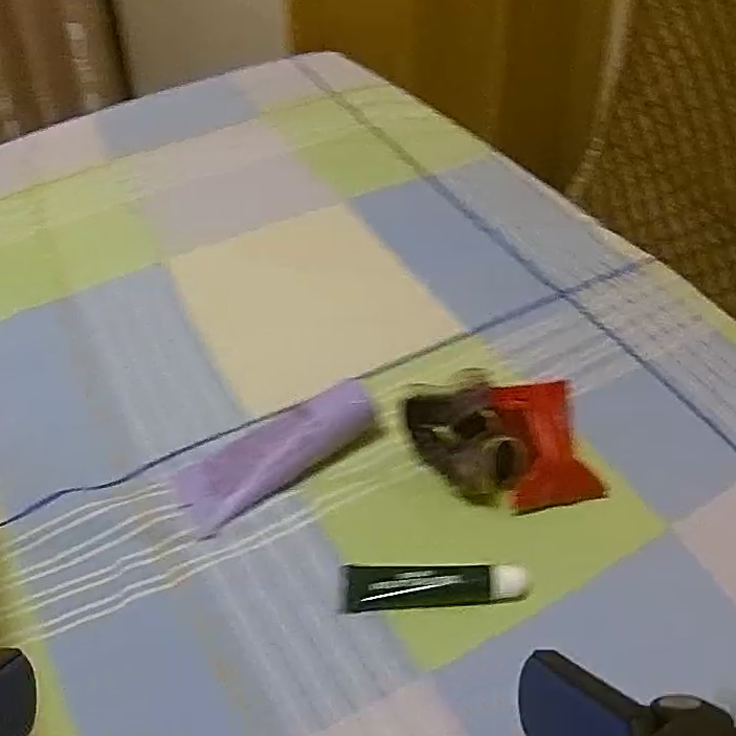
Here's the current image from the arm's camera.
Given the white cap at column 509, row 582, is the purple tube left or right of it in the image?

Left

Find the red packet in the image. Is the purple tube to the right or left of it?

Left

To reach the purple tube in this image, which way should the white cap at column 509, row 582 go vertically?

Up

The purple tube wider than 0.048 m? Reply YES or NO.

NO

Image-space vertical direction needed to move the white cap at column 509, row 582 onto the red packet: up or down?

Up

